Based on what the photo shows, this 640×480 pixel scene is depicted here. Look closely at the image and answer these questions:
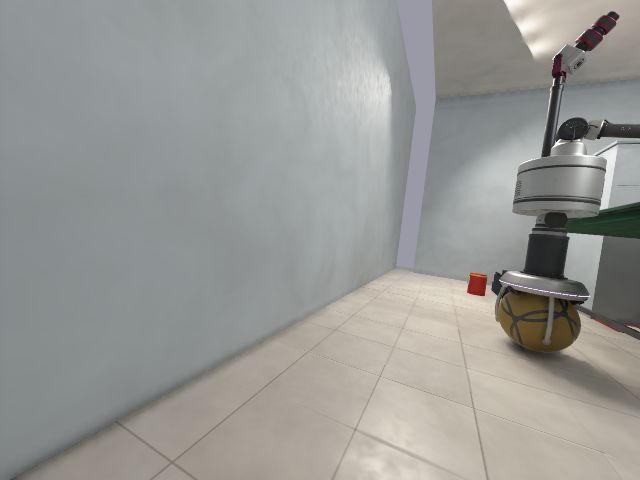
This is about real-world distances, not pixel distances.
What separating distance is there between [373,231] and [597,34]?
1874 millimetres

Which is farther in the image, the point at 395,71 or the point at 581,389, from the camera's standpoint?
the point at 395,71

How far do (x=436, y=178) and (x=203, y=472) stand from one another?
4236mm

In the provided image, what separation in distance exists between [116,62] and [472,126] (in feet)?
14.34

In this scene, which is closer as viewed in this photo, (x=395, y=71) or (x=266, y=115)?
(x=266, y=115)

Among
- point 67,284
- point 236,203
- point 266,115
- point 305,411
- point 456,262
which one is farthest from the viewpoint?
point 456,262

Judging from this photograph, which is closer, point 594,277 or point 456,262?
point 594,277

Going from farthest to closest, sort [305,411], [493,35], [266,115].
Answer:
[493,35] > [266,115] > [305,411]

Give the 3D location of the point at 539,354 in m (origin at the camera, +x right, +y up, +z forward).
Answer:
(1.127, -0.588, 1.334)

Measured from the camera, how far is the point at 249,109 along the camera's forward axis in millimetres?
887

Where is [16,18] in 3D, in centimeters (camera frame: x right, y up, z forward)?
(-47.8, 34.9, 40.9)

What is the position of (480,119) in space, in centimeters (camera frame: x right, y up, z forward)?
(230.7, 173.2, 373.6)

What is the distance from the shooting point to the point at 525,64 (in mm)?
3044

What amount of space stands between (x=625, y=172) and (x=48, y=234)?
3.58m

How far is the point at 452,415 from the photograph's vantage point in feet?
2.56

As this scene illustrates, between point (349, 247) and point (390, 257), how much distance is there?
1.95 m

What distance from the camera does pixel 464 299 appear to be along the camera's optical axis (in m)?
2.49

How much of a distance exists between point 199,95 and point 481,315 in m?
2.22

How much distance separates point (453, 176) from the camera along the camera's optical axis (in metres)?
3.87

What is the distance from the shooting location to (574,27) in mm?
2483

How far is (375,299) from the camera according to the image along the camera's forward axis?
209.1cm

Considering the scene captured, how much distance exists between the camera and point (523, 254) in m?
3.51

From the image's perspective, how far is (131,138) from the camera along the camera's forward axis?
575 millimetres
